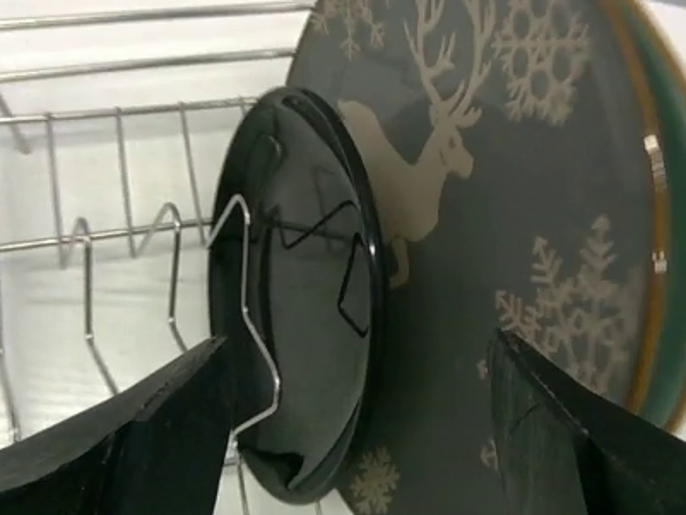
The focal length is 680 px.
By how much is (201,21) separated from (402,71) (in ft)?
0.601

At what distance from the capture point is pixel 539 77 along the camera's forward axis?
17.2 cm

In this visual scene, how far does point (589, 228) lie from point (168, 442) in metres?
0.107

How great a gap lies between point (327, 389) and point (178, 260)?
5.33 inches

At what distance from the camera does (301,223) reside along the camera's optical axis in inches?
9.35

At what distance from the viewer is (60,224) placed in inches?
12.83

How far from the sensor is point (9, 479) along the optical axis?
0.075 meters

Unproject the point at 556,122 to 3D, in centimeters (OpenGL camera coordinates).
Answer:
(5.4, 3.4, -16.8)

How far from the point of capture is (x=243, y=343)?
0.893 feet

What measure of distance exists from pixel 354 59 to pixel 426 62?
4.4cm

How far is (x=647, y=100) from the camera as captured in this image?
0.458 ft

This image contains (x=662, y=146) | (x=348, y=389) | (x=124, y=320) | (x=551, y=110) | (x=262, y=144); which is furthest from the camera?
(x=124, y=320)

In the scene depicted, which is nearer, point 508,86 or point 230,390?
point 230,390

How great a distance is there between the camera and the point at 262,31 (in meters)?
0.376

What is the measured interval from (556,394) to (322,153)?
0.136m

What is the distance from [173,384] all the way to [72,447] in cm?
2.7

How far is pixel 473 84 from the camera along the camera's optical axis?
201mm

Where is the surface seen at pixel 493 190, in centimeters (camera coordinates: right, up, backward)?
(4.4, 2.0, -19.6)

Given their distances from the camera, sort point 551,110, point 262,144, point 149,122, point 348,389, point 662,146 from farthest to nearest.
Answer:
point 149,122, point 262,144, point 348,389, point 551,110, point 662,146

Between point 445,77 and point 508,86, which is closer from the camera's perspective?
point 508,86

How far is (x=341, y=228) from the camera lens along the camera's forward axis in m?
0.216

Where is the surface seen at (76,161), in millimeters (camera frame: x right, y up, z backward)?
(-130, 47, -337)

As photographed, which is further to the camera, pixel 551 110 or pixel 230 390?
pixel 551 110
